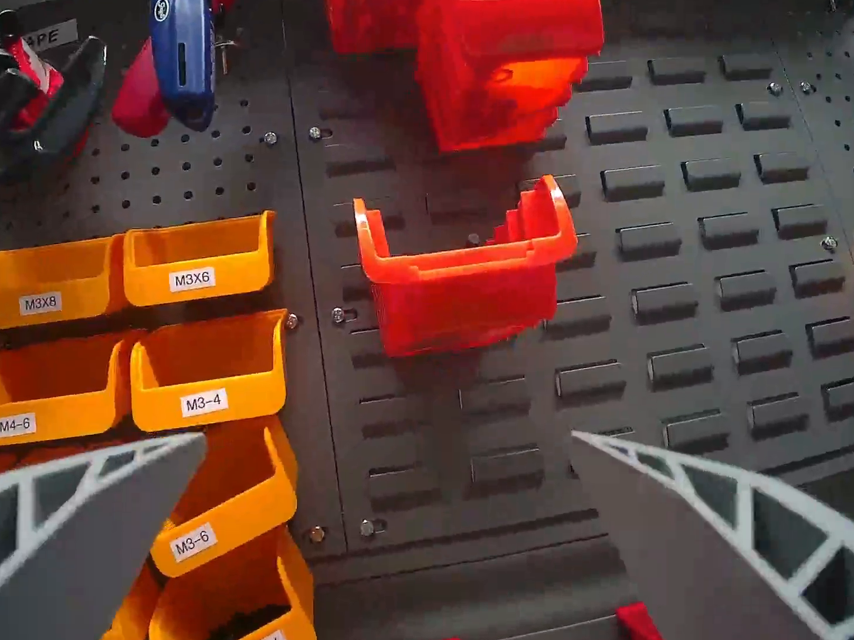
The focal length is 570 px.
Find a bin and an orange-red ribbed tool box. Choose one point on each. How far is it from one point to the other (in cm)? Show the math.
Bin: at (502, 54), depth ≈ 32.3 cm
Orange-red ribbed tool box: at (450, 300), depth ≈ 27.7 cm
Gap in the image plane ≈ 14.7 cm
Depth gap = 32.3 - 27.7 = 4.6 cm
Distance = √(gap in the image plane² + depth gap²) = √(14.7² + 4.6²) = 15.4 cm
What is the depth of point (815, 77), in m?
0.49
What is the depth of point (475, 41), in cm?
31.7
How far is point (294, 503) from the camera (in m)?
0.31
